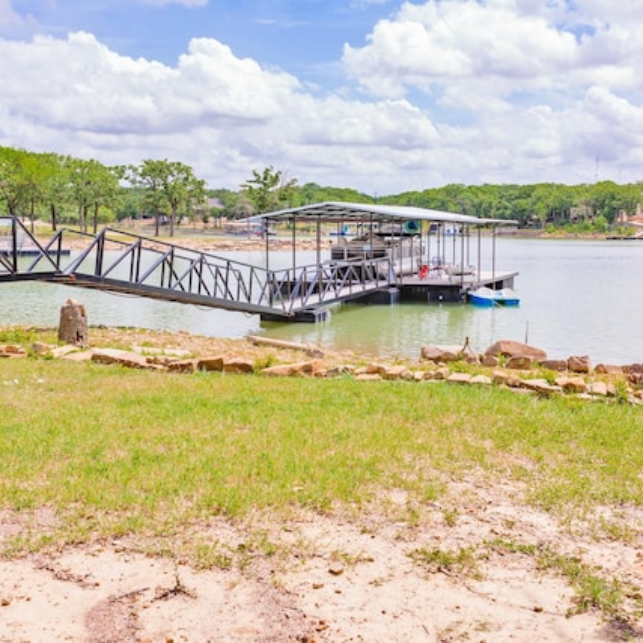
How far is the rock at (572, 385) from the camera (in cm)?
989.1
